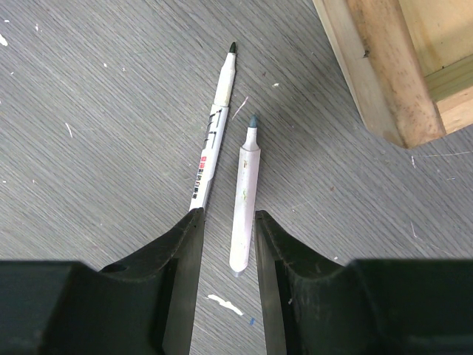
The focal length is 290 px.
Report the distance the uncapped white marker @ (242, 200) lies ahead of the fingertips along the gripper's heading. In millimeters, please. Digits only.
28
